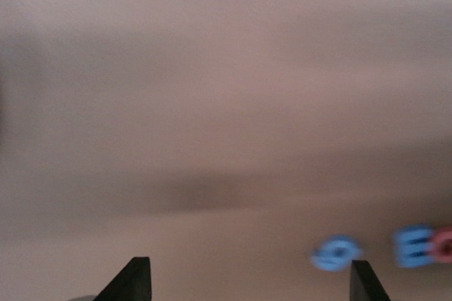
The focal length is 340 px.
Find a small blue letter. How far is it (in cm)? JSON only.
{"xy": [336, 252], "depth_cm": 27.9}
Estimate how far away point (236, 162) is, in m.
0.247
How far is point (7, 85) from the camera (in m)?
0.218
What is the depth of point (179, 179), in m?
0.249
